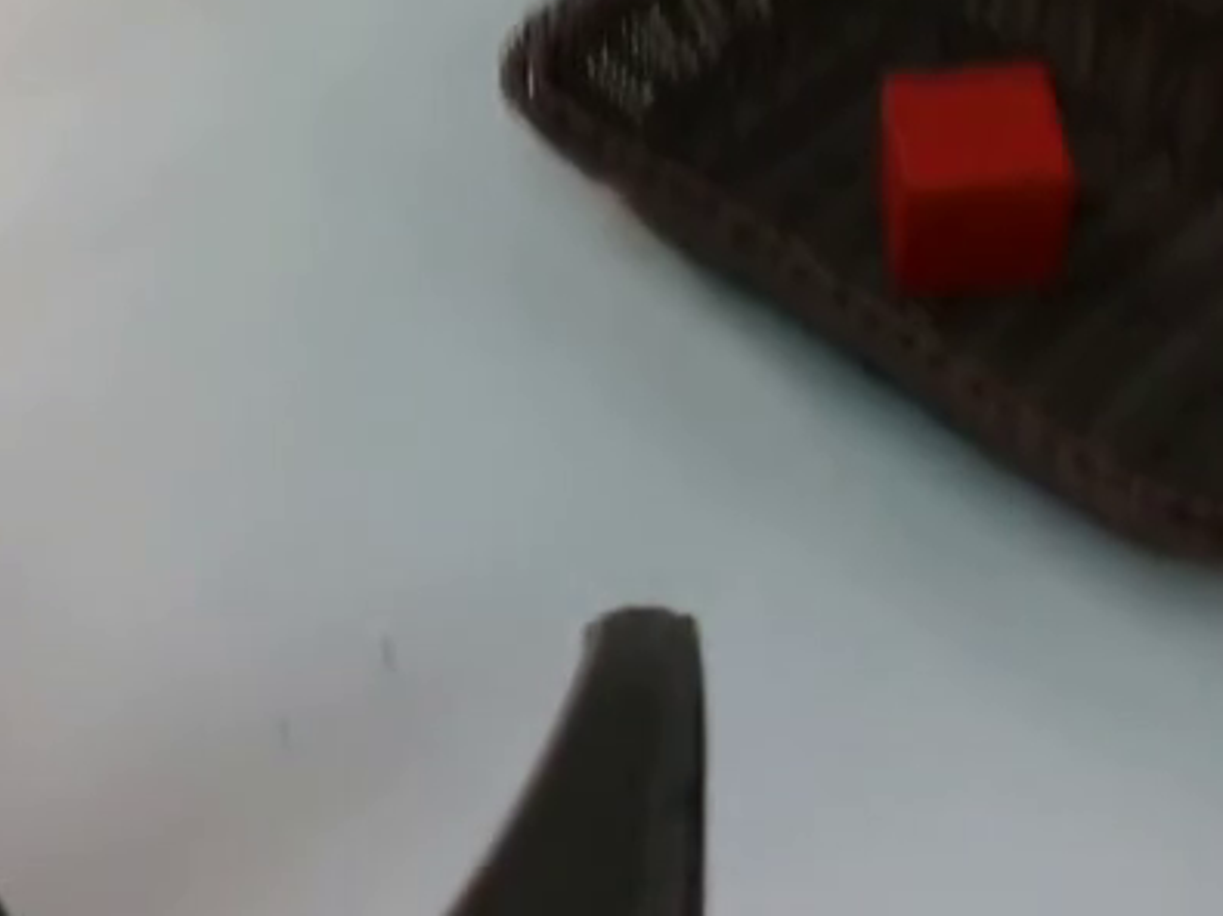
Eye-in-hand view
[INFO] width (the red cube at 976,159): 54 millimetres.
